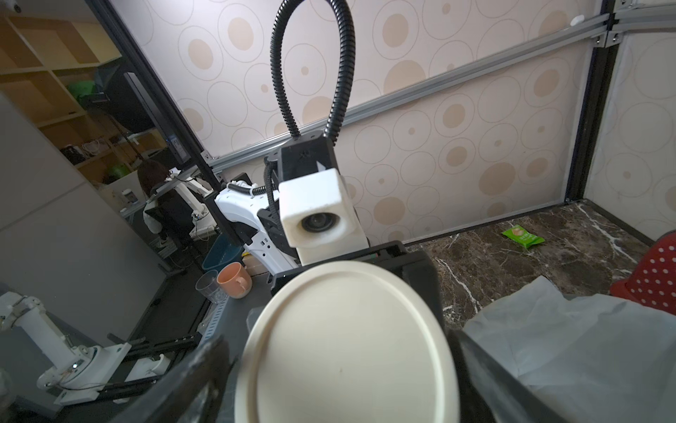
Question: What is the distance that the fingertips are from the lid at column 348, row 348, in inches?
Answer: 0.6 inches.

